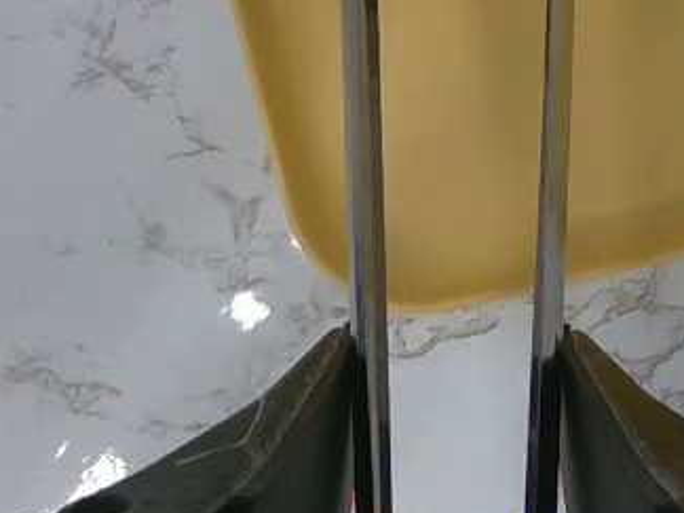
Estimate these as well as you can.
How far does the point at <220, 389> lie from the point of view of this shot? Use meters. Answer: 0.239
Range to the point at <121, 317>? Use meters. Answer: 0.247
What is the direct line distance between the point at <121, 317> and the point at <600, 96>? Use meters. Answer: 0.147
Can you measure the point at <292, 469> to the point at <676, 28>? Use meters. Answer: 0.145
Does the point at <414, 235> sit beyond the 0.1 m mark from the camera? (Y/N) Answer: Y
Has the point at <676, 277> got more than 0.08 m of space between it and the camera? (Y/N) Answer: Y
